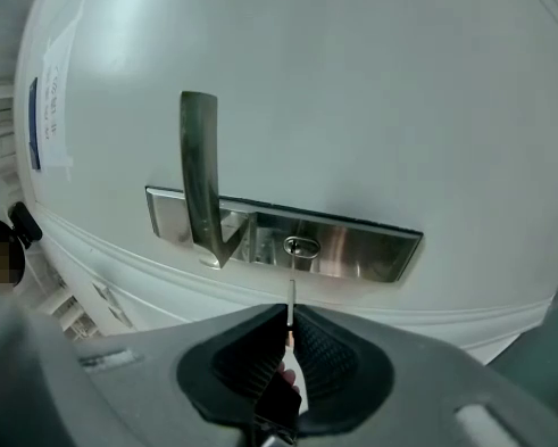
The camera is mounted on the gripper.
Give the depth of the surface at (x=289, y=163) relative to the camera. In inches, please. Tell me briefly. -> 5.7 inches, roughly.
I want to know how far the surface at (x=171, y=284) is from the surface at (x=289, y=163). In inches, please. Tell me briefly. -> About 10.2 inches, straight-line.
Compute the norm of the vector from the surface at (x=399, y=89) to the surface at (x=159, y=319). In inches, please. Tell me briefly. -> Estimated: 19.4 inches.
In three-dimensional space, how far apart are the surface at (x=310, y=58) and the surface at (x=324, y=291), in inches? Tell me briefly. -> Roughly 9.6 inches.
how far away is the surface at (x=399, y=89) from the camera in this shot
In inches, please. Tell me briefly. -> That's 3.9 inches.
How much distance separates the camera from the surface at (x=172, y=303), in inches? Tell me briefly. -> The camera is 10.0 inches from the surface at (x=172, y=303).
